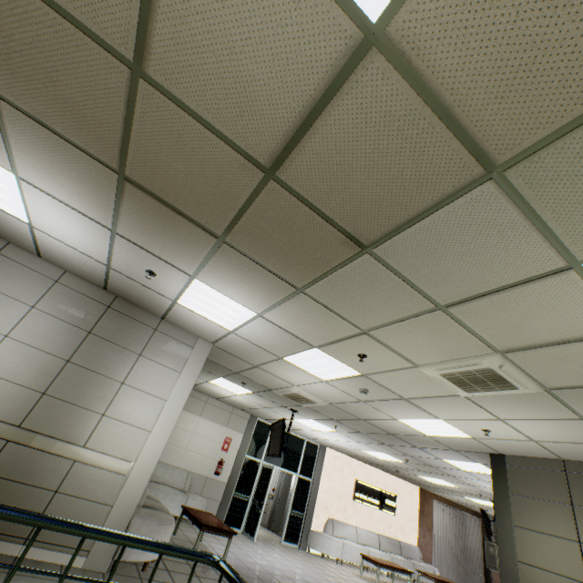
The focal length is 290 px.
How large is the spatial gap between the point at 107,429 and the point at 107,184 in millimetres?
3545

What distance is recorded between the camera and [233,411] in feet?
33.8

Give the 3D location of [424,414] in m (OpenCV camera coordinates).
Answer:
(2.46, 2.29, 5.41)

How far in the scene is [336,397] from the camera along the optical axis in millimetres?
6059

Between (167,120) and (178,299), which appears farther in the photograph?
(178,299)

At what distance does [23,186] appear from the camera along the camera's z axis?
312cm

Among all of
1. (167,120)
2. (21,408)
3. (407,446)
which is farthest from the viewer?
(407,446)

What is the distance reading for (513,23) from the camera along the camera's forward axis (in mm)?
1208

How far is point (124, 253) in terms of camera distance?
3682mm

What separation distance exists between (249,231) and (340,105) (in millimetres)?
1346

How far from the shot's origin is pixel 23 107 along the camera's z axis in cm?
227

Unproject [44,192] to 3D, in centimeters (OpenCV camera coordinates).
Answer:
(-264, -105, 311)

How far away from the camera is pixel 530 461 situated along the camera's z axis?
5.59 meters

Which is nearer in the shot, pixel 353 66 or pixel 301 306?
pixel 353 66

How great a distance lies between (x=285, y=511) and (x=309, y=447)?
427 cm

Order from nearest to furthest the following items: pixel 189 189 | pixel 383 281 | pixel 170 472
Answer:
pixel 189 189
pixel 383 281
pixel 170 472

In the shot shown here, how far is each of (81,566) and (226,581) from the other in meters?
2.37

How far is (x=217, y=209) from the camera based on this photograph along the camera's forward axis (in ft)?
8.44

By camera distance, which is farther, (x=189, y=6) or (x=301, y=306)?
(x=301, y=306)

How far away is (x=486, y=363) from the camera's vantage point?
10.8ft

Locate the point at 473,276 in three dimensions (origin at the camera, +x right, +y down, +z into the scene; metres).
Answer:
(1.48, -0.12, 2.37)

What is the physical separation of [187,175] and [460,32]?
1.93 m

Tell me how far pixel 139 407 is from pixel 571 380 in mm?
5678
